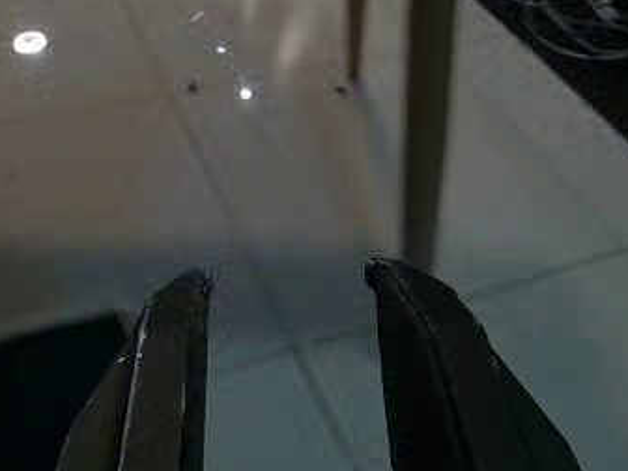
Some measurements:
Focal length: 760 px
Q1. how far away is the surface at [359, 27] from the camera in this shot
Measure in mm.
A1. Looks like 1260mm.

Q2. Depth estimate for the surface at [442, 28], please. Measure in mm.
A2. Maybe 685mm.

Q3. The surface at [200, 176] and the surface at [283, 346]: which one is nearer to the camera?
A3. The surface at [283, 346] is in front.

